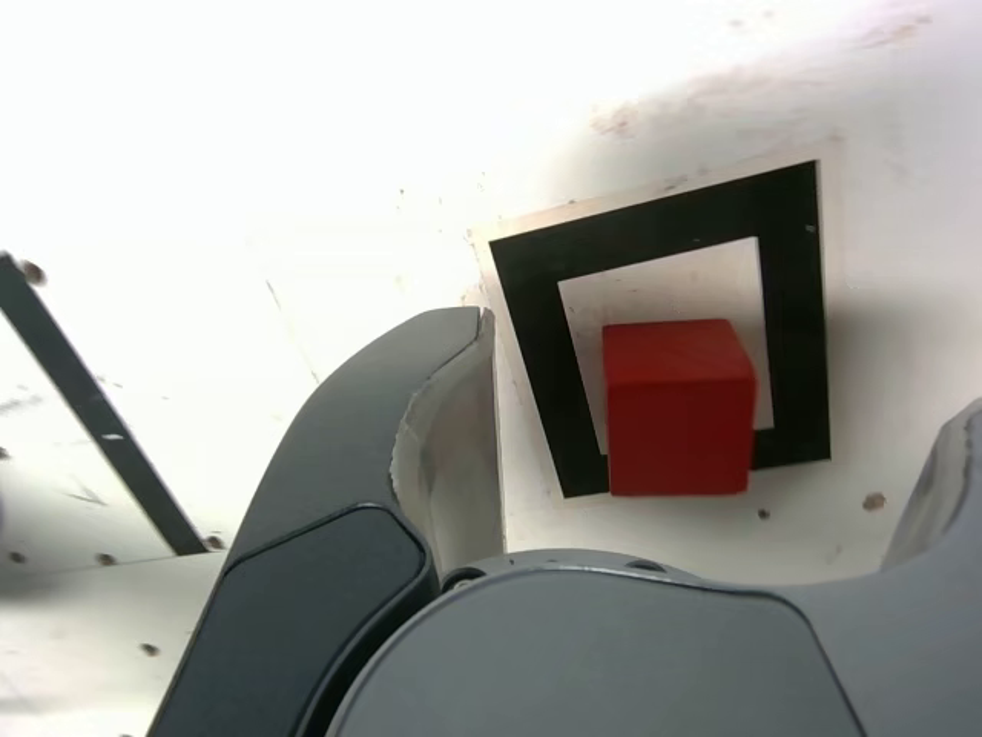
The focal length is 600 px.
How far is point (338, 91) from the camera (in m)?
0.175
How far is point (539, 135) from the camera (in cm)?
17.4
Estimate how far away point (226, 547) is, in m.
0.275
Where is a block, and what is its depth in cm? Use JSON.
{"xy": [680, 383], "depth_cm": 16.3}
